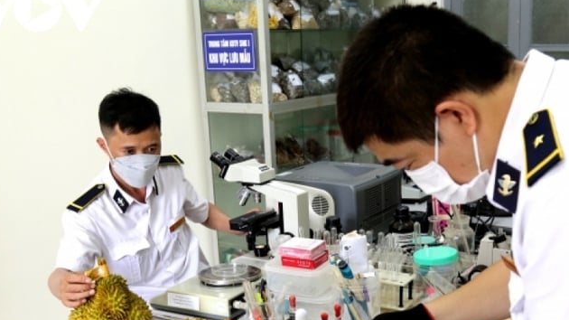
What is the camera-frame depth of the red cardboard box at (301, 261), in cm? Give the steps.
Edges: (281, 264), (328, 258)
Physical size across the line of sight ≈ 13.6 cm
Apparent size = sqrt((328 - 281)^2 + (264 - 258)^2) = 47 px
Focal length ≈ 640 px
Depth = focal length * physical size / apparent size = 640 * 13.6 / 47 = 185.2 cm
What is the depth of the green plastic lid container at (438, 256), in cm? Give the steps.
Edges: (412, 257), (458, 254)
Physical size across the line of sight ≈ 14.2 cm
Apparent size = sqrt((458 - 412)^2 + (257 - 254)^2) = 46 px
Depth = focal length * physical size / apparent size = 640 * 14.2 / 46 = 197.6 cm
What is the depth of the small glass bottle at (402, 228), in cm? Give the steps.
Edges: (404, 204), (401, 247)
Physical size across the line of sight ≈ 17.0 cm
Apparent size = sqrt((404 - 401)^2 + (247 - 204)^2) = 43 px
Depth = focal length * physical size / apparent size = 640 * 17.0 / 43 = 253.0 cm
